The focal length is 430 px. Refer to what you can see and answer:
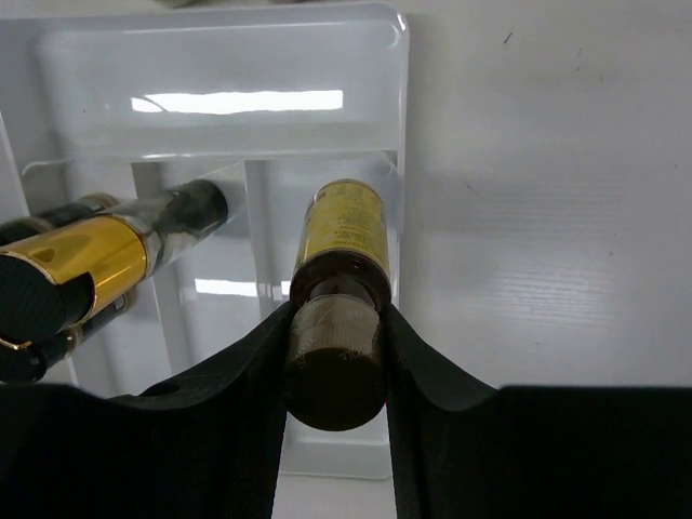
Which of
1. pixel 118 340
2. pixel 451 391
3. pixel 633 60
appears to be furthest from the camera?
pixel 118 340

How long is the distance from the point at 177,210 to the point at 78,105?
13.5cm

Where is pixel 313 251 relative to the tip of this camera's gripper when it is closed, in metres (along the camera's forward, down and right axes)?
(0.004, -0.021, -0.009)

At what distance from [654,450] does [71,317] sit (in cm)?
19.3

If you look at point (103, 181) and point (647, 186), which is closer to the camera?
point (647, 186)

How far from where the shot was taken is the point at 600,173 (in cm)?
29.3

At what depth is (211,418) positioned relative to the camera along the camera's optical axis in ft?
0.210

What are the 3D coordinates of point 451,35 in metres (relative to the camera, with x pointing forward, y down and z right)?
(0.273, -0.144, 0.062)

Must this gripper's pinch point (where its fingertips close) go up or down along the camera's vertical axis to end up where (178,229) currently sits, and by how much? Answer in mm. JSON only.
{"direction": "up", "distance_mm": 35}

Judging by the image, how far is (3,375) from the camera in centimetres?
26.0

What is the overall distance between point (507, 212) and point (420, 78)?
0.113m

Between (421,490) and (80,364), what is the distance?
0.383 meters

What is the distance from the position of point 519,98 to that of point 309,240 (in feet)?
0.653

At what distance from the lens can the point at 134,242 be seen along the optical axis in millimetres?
208

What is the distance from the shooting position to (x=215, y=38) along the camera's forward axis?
28.5 centimetres

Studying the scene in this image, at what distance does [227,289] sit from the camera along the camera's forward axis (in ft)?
1.134

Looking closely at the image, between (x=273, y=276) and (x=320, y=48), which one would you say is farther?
(x=273, y=276)

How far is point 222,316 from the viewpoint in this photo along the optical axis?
0.355 m

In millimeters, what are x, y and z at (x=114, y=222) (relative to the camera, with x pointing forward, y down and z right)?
(206, -17, -118)

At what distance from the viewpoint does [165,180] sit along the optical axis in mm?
320

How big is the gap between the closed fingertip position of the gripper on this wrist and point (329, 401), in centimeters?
4.4

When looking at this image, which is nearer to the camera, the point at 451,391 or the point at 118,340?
the point at 451,391

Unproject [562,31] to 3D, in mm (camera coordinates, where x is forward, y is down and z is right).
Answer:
(267, -143, 132)

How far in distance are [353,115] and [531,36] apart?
4.91 inches

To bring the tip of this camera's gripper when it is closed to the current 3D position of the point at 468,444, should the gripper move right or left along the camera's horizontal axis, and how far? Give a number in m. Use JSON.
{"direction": "right", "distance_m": 0.019}

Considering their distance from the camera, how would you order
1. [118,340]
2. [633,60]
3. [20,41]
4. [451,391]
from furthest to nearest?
[118,340]
[20,41]
[633,60]
[451,391]

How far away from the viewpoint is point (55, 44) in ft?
0.969
